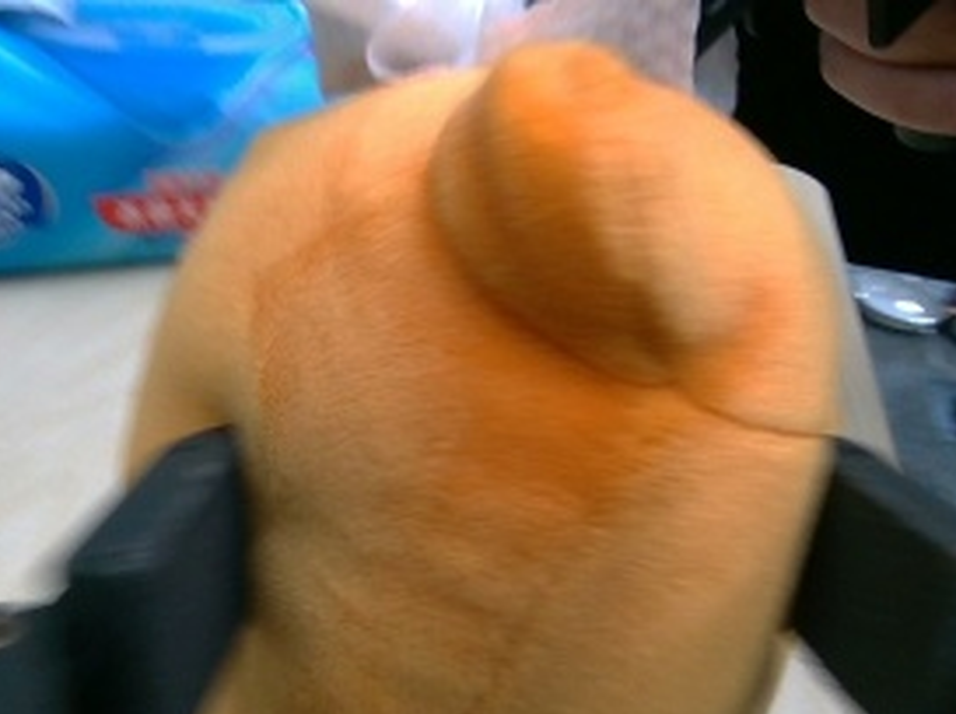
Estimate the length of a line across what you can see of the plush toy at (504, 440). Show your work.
Real size ~ 8.1 cm
Edges: (127, 440), (828, 440)
Apparent size = 828 - 127 = 701 px
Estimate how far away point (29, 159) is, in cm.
24.3
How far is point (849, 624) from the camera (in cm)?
7.9
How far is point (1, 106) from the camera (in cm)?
23.7
